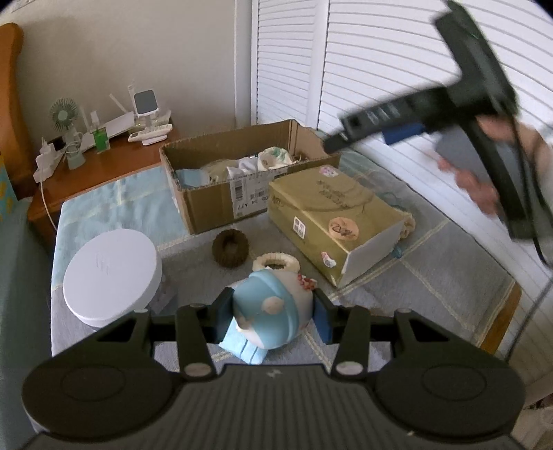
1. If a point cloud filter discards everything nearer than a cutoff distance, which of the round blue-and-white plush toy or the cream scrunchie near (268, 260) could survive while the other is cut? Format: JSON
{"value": "the cream scrunchie"}
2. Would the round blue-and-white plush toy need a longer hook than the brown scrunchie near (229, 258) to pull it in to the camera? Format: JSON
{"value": "no"}
